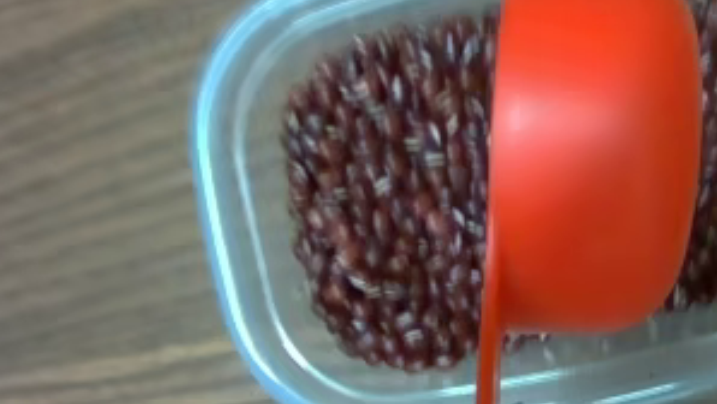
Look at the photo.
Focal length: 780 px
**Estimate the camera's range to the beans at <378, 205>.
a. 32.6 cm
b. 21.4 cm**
b

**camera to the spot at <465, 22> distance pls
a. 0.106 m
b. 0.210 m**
b

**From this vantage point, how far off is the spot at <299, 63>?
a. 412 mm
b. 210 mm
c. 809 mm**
b

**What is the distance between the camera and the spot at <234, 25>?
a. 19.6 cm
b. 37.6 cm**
a

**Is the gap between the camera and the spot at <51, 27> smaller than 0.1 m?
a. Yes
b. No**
b

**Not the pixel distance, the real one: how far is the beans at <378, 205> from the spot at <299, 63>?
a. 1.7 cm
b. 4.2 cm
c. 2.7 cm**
b

